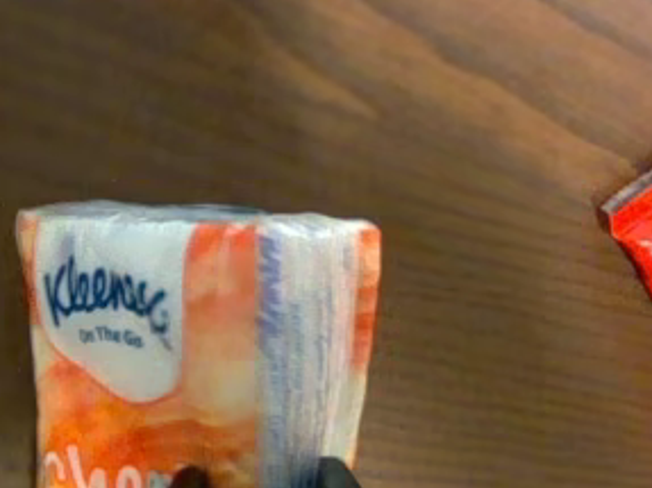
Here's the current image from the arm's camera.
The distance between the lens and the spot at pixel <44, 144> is 4.8 in.
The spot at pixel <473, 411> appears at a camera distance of 7.0 in.
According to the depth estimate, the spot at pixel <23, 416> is 4.7 in from the camera.
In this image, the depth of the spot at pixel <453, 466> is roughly 6.9 in.
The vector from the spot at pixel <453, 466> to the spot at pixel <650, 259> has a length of 3.1 in.
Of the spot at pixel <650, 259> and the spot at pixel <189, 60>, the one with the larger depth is the spot at pixel <650, 259>.
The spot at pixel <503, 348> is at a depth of 7.3 in.
